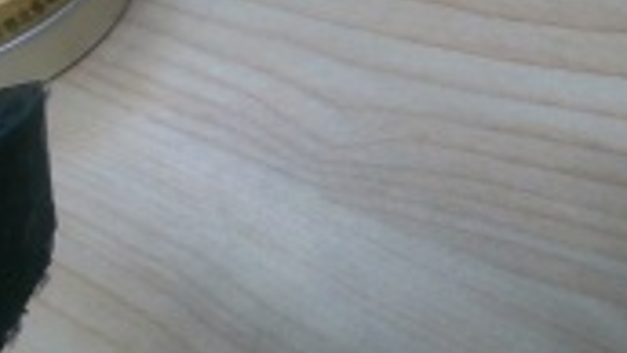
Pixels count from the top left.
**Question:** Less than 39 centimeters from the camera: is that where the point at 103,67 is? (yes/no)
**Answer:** yes

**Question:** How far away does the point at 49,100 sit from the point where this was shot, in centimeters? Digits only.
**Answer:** 15.9

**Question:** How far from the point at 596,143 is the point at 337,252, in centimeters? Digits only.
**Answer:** 4.7

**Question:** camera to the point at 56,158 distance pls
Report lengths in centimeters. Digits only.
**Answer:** 14.8

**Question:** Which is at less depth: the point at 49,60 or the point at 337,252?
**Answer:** point at 337,252

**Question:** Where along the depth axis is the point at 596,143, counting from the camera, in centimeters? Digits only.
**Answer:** 13.4

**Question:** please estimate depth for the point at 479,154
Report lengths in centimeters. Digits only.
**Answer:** 13.6

